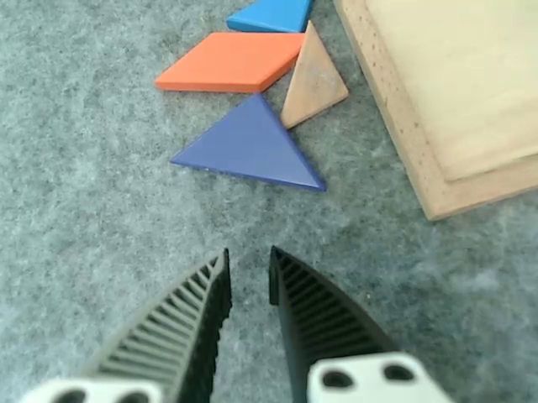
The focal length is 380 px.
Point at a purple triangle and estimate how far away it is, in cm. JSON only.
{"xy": [248, 147], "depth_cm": 15.5}
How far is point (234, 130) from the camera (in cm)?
15.6
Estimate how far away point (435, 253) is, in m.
0.144
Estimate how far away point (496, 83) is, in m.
0.151
